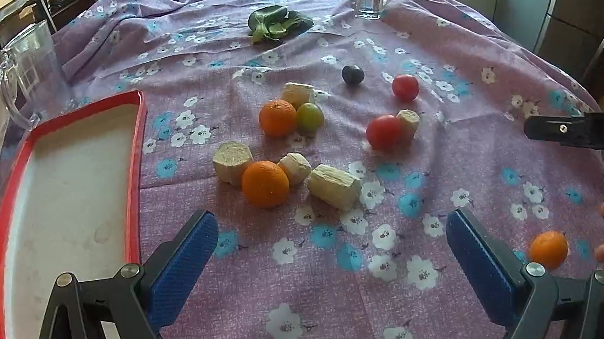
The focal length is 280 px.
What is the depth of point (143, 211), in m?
0.191
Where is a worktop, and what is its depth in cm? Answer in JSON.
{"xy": [418, 16], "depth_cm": 46.1}
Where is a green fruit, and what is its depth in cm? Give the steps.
Location: (310, 117)
Edges: (310, 103), (310, 133)
Apparent size = 133 - 103 = 30 px
Physical size ≈ 3.0 cm
Distance from the camera = focal length * physical size / apparent size = 280 * 3.0 / 30 = 28.0 cm
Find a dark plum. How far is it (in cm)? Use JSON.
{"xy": [352, 73], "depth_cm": 33.2}
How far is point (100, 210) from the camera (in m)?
0.181
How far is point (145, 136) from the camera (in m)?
0.257
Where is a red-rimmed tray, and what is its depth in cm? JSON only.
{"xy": [135, 165], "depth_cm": 20.3}
